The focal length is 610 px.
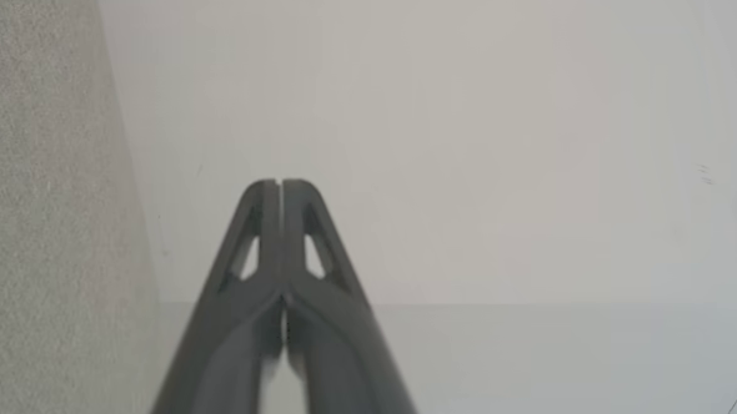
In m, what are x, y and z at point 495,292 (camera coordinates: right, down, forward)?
(0.129, 0.087, 0.664)

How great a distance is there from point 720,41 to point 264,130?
1.198 ft

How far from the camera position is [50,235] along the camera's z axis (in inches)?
12.23

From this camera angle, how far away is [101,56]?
400mm

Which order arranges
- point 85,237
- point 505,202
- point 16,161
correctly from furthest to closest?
point 505,202, point 85,237, point 16,161

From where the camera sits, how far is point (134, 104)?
0.51 m

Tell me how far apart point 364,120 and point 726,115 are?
0.29 metres

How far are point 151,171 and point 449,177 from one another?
27.8 centimetres

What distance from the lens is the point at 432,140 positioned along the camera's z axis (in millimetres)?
533

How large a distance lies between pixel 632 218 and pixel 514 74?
19.1 cm

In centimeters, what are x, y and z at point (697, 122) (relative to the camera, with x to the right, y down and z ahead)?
(26.8, -7.1, 52.7)

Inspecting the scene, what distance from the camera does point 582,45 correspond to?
0.48 meters

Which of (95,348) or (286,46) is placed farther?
(286,46)

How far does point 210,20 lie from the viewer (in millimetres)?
465

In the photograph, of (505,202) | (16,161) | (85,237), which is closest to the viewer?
(16,161)

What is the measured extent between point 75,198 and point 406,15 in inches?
10.88

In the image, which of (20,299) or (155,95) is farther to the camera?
(155,95)

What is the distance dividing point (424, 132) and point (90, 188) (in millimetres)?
277

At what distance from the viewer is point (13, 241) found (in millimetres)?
266

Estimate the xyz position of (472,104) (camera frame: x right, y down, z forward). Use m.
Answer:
(0.085, -0.085, 0.508)

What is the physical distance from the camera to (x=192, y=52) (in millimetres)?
481

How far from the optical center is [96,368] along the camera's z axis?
383 millimetres

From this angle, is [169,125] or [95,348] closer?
[95,348]
